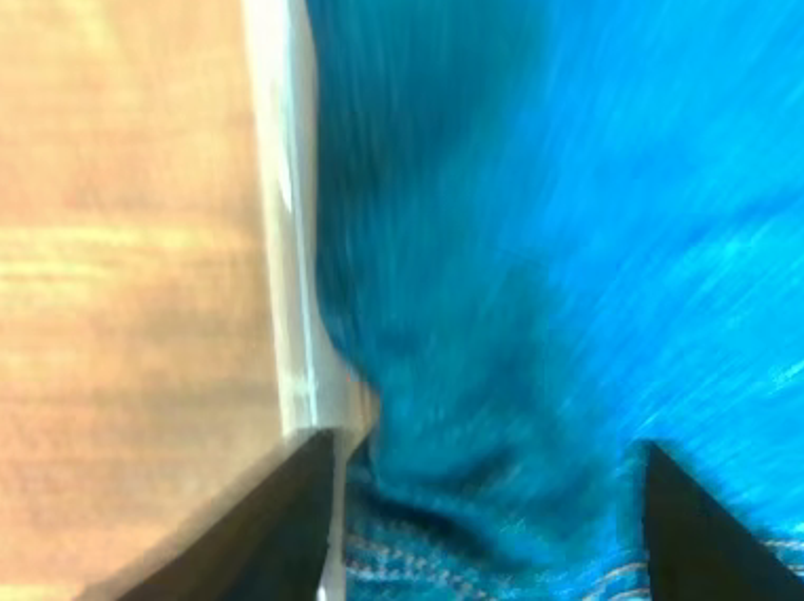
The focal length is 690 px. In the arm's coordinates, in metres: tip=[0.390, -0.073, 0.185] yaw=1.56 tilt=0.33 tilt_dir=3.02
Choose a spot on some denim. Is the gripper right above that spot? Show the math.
Denim: at (758, 159)
Going straight down, the gripper lands at: (469, 339)
Gap right in the picture ≈ 0.070 m
Gap up in the picture ≈ 0.040 m
Picture right, in the arm's axes = (cos(yaw), sin(yaw)) = (cos(1.56), sin(1.56)) = (0.011, 1.000)
Picture up, in the arm's axes = (-sin(yaw), cos(yaw)) = (-1.000, 0.011)
Move = gap right * picture right + gap up * picture up = 0.070 * (0.011, 1.000) + 0.040 * (-1.000, 0.011) = (-0.039, 0.070) m
Target = tip + move = (0.390, -0.073) + (-0.039, 0.070) = (0.351, -0.003) m
Distance to move = sqrt((-0.039)^2 + 0.070^2) = 0.080 m
Lined up (within 0.02 m)? 0.080 >= 0.02, so no
